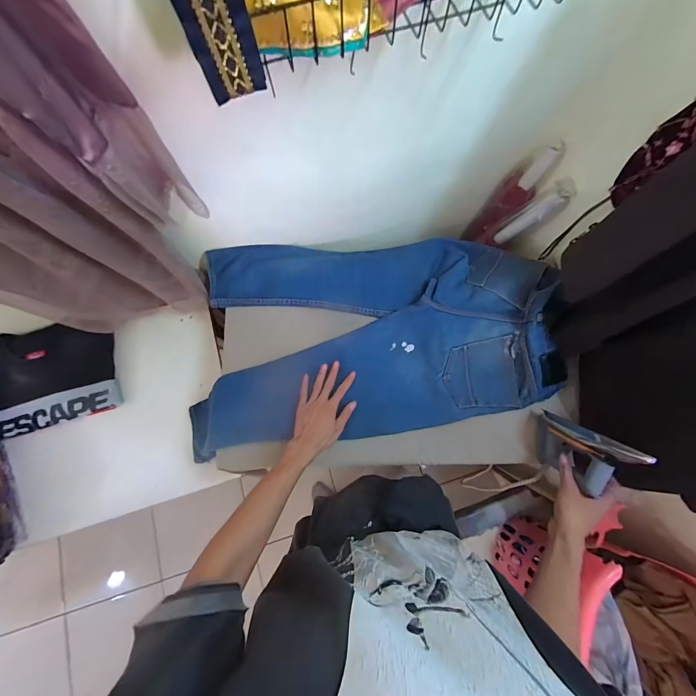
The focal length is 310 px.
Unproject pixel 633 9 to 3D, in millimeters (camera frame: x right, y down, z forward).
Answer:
(452, -536, 490)

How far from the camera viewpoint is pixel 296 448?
0.552 meters

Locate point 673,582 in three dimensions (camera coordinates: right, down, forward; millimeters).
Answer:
(628, 452, 597)

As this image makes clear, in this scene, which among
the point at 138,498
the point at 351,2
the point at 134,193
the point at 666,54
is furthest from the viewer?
the point at 138,498

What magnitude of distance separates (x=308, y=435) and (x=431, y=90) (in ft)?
2.044

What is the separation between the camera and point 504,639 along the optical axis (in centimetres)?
23.9

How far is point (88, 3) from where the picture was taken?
0.296 metres

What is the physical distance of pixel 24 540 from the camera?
72.7cm

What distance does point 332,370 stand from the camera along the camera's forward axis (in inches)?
26.48

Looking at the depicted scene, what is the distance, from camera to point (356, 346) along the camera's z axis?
0.711m

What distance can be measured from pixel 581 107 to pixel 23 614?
266.6cm

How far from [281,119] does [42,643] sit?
2269mm

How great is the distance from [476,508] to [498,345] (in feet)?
2.092

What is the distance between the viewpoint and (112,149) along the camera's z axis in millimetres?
379

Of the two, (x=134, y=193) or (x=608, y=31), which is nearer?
(x=134, y=193)

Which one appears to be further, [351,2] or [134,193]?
[134,193]

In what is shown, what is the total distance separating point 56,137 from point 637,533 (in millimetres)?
1280

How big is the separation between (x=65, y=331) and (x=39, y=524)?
46.5cm

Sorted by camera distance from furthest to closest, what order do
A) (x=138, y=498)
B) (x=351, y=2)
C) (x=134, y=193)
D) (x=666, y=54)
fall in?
(x=138, y=498) → (x=666, y=54) → (x=134, y=193) → (x=351, y=2)

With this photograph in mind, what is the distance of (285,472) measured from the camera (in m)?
0.514

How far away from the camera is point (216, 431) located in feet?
2.204

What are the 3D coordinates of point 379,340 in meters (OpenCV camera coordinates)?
(0.073, -0.018, 0.713)

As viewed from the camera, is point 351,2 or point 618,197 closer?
point 351,2
